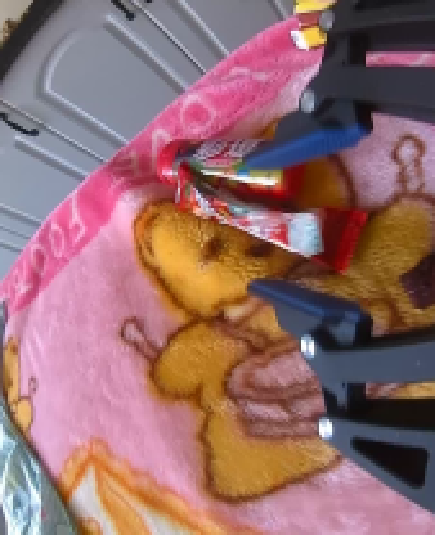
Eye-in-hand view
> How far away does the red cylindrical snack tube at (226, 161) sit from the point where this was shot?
The camera is 14.6 centimetres from the red cylindrical snack tube at (226, 161).
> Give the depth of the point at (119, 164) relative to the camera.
23.5 centimetres or so.
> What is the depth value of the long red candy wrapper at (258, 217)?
I'd say 14.0 centimetres.
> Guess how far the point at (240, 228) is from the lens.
I'd say 15.1 centimetres.
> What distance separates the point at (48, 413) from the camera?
22.5 centimetres from the camera.
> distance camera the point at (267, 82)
It's roughly 17.2 centimetres from the lens.
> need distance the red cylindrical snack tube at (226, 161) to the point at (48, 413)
I'd say 28.2 centimetres.
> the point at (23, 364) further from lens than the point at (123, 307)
Yes
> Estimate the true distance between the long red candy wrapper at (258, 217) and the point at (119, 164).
Around 15.9 centimetres.
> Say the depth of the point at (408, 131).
11.9 centimetres or so.
